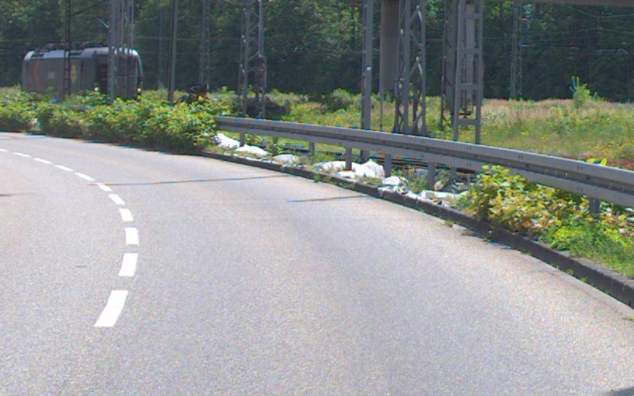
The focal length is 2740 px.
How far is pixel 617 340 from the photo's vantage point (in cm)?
1634

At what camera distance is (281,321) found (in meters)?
17.7

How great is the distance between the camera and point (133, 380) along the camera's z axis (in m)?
14.4

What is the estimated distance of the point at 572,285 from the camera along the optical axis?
67.1ft

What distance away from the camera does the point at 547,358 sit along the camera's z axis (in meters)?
15.3

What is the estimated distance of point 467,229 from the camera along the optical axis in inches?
1107

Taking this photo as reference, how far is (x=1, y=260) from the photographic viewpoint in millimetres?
23438

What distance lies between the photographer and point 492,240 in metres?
26.0
